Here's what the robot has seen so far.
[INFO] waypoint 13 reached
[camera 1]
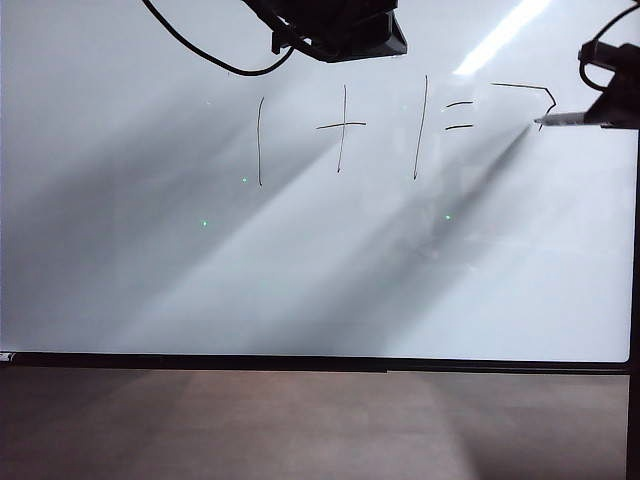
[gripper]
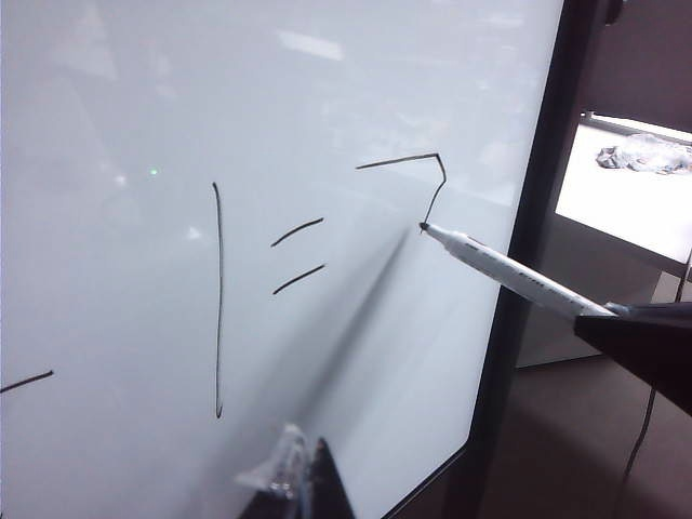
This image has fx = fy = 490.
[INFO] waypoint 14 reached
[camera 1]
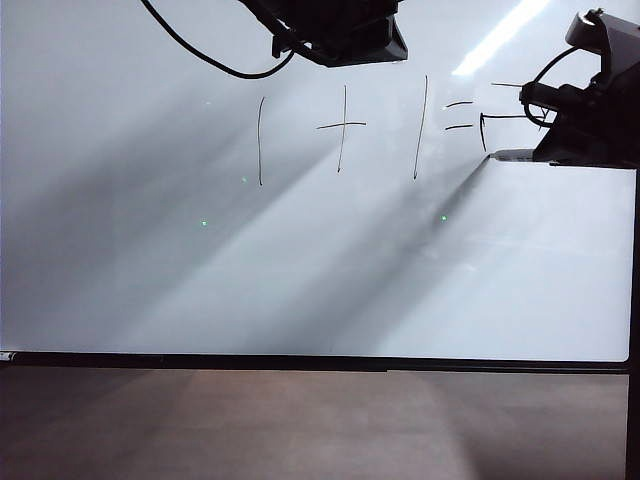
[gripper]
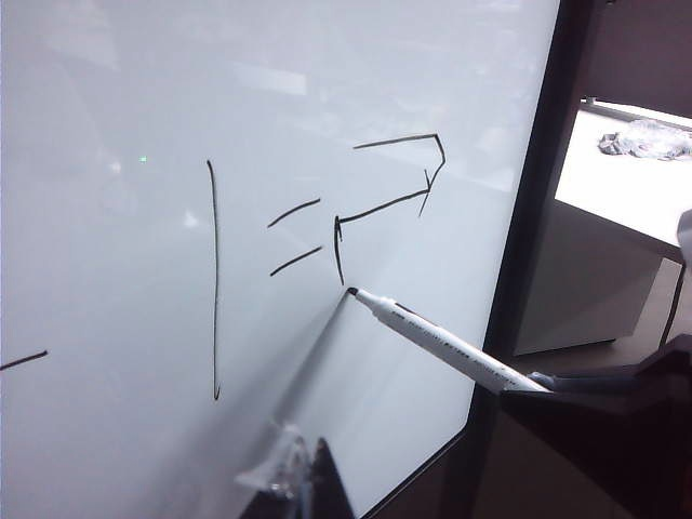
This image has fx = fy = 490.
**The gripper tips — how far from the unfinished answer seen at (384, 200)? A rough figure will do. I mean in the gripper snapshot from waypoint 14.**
21 cm

